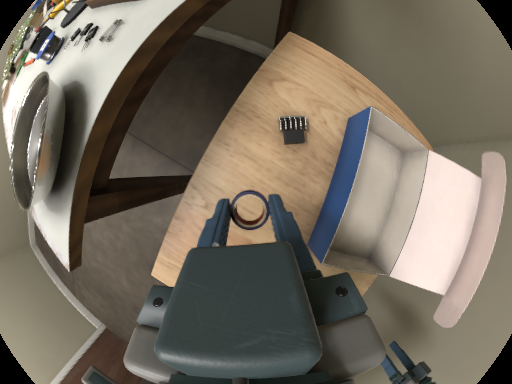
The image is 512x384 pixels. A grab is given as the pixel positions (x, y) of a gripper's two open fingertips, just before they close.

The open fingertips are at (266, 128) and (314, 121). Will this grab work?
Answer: Yes

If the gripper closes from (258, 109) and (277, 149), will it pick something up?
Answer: No

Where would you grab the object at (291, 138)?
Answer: [[271, 131], [311, 130]]

